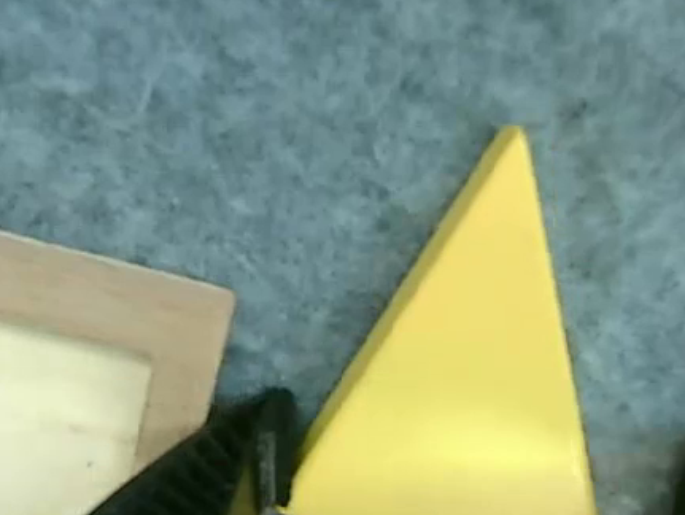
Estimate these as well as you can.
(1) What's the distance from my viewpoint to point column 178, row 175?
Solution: Approximately 10.3 cm.
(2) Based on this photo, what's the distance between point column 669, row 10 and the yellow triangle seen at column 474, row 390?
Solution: Approximately 5.7 cm.
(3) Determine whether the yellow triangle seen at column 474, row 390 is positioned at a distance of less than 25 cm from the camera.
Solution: Yes.
